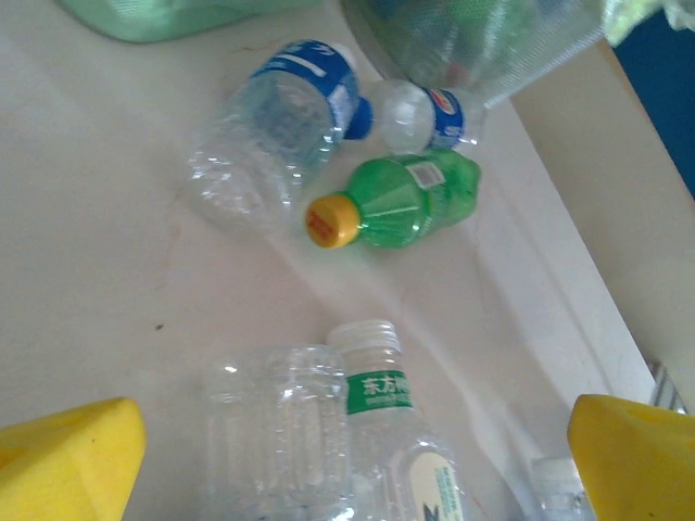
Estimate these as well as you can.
Would driving the gripper straight ahead miss the white-capped bottle at (416, 118) by a margin greater than 4.4 cm?
Yes
Is rightward gripper motion going to take it toward the small bottle at (396, 200)?
Yes
Answer up or down. In the frame, which way is the small bottle at (396, 200) from the white-capped bottle at (416, 118)?
Down
